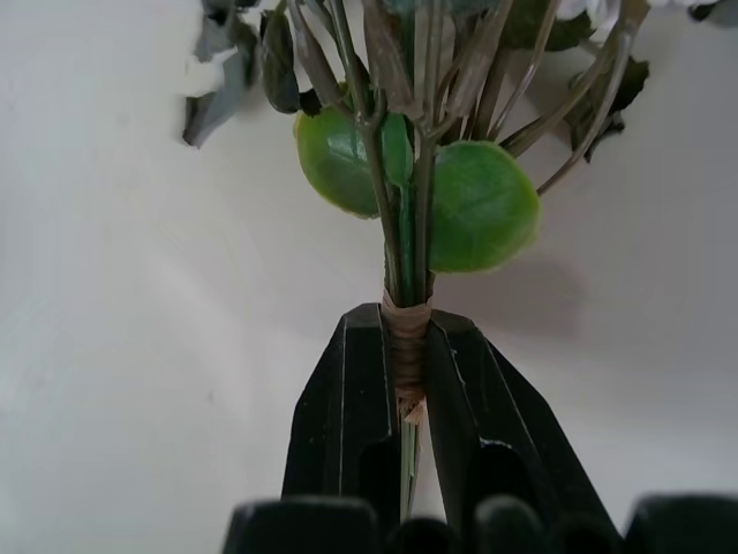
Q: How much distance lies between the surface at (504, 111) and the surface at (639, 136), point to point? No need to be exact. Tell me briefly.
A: About 3 centimeters apart.
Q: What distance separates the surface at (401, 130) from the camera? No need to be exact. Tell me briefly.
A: Approximately 8 centimeters.
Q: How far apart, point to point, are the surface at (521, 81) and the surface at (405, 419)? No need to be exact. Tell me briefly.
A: Straight line: 7 centimeters.
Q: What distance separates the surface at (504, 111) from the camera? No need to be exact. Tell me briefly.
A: 9 centimeters from the camera.
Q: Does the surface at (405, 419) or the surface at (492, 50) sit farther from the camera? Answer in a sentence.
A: My answer is the surface at (405, 419).
